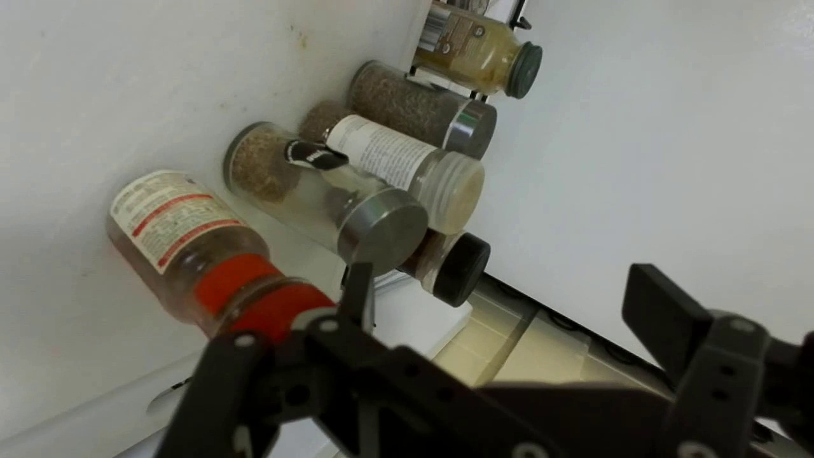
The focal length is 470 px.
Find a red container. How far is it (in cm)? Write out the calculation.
Pixel: (184, 249)
Opposite edges: (168, 313), (248, 225)
Size in pixels = sqrt((248 - 168)^2 + (313 - 225)^2) = 119 px
True size: about 4.3 cm
Distance = focal length * true size / size in pixels = 470 * 4.3 / 119 = 17.0 cm
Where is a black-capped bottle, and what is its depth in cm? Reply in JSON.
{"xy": [455, 267], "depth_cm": 29.7}
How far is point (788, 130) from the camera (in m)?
0.518
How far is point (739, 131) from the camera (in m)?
0.540
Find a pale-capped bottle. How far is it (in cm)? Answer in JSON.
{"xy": [407, 165], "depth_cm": 24.6}
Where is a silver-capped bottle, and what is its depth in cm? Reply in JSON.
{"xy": [318, 190], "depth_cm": 20.8}
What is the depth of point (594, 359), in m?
0.714
